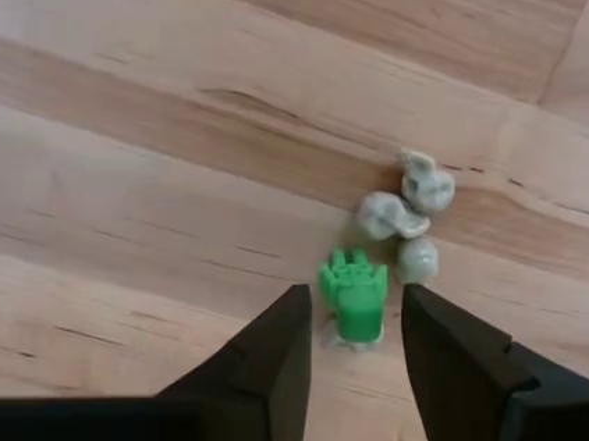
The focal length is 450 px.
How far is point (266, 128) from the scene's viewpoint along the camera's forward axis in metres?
0.123

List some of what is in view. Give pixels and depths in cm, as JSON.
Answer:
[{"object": "green trinket", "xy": [351, 284], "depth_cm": 11.3}]

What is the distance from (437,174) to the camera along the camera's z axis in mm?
118

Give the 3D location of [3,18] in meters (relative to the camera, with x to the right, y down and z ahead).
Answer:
(-0.072, -0.050, 0.117)

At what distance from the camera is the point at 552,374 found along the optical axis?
6.1 cm

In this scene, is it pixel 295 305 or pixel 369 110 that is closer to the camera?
pixel 295 305

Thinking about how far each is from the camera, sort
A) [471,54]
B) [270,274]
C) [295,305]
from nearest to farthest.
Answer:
[295,305] → [471,54] → [270,274]

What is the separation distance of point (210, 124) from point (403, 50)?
54mm

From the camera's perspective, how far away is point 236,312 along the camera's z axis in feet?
0.465

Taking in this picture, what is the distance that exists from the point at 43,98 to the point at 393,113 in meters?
0.093

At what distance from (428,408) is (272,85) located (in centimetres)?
8.6

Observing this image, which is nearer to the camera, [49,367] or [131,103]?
[131,103]

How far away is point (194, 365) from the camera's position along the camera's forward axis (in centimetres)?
14.8

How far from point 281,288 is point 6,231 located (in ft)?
0.268

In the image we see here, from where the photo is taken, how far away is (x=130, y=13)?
0.115 m

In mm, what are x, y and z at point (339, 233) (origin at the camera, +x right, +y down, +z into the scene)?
(13, 4, 132)

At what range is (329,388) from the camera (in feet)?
0.492

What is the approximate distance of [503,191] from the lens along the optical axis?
0.127 meters
